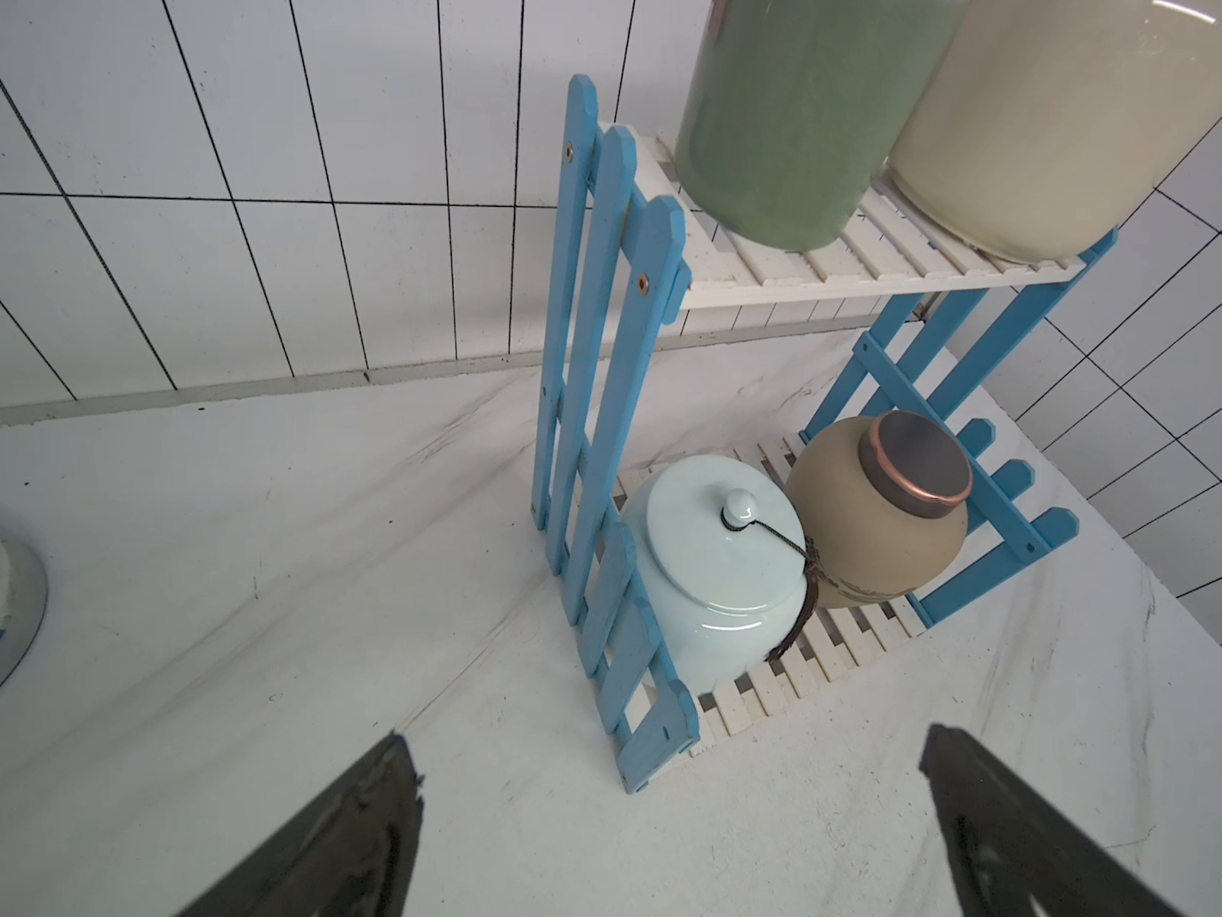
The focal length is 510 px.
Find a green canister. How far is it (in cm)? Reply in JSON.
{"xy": [812, 74], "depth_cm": 15.7}
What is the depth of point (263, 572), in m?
0.333
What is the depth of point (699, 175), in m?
0.194
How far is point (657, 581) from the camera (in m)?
0.271
